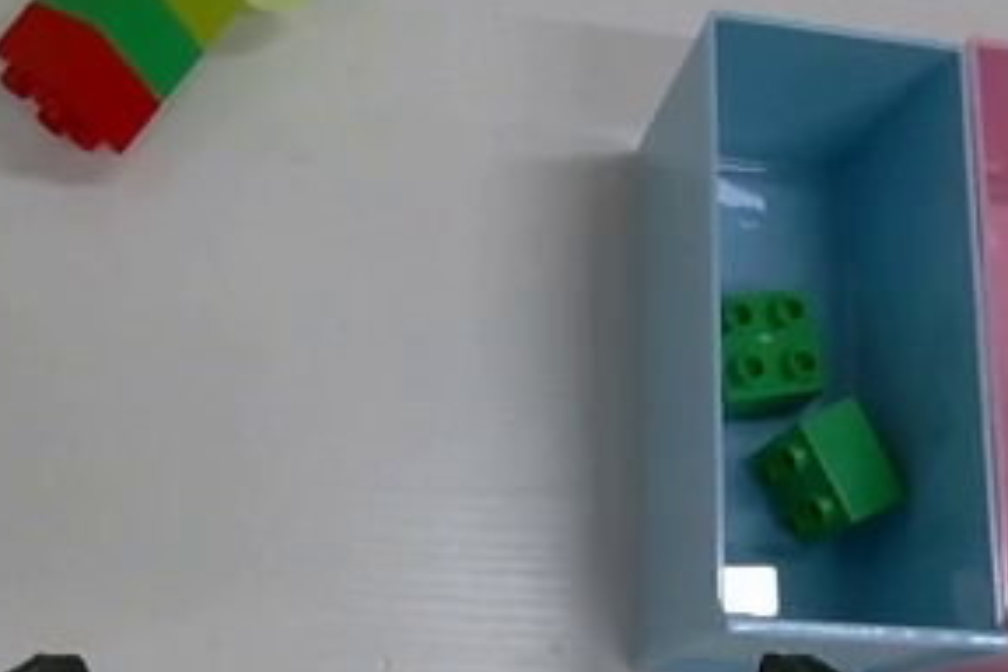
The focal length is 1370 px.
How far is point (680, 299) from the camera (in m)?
0.373
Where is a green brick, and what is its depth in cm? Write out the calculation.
Position in the image: (775, 355)
Endpoints: (768, 291), (776, 410)
Apparent size = sqrt((776 - 768)^2 + (410 - 291)^2) = 119 px
Actual size: about 3.6 cm
Distance = focal length * actual size / apparent size = 1370 * 3.6 / 119 = 41.4 cm
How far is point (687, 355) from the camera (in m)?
0.362
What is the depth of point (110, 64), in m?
0.364
